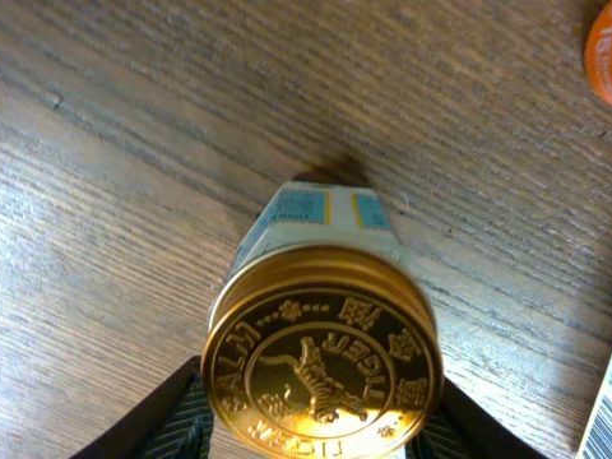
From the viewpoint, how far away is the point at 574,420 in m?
0.131

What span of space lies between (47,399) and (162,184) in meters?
0.089

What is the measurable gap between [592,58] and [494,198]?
1.45 inches

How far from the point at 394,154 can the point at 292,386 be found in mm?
60

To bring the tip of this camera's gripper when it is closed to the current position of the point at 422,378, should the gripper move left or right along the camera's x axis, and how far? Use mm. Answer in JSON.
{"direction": "right", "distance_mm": 20}

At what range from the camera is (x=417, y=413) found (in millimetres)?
74

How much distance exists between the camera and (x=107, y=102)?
101 mm

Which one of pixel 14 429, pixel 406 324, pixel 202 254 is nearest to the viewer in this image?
pixel 406 324

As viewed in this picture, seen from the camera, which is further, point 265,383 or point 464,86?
point 464,86

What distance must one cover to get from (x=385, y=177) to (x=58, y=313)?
0.104 m

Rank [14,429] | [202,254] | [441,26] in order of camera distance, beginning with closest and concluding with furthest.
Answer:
[441,26] < [202,254] < [14,429]

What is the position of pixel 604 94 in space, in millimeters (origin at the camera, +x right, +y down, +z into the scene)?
(67, -30, 92)

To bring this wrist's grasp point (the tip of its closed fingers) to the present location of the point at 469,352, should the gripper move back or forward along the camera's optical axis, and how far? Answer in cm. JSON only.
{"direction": "forward", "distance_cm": 2.8}

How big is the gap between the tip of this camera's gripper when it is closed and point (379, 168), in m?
0.053

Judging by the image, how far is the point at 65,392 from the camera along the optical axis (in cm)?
13.6

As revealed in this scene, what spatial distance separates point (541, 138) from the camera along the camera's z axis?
0.328ft

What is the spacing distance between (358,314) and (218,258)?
57 millimetres

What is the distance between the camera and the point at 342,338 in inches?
2.78

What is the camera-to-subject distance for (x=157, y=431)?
0.210 ft

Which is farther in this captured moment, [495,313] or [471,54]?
[495,313]

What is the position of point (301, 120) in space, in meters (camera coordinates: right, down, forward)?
(-0.001, -0.027, 0.101)

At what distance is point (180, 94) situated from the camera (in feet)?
0.328

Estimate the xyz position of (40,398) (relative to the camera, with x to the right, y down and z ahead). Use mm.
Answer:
(-89, 56, 137)

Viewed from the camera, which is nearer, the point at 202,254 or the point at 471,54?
the point at 471,54

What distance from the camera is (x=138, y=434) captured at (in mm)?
61

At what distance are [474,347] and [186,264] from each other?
88mm

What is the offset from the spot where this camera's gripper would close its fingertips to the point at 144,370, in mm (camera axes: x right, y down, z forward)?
(-51, 11, 36)
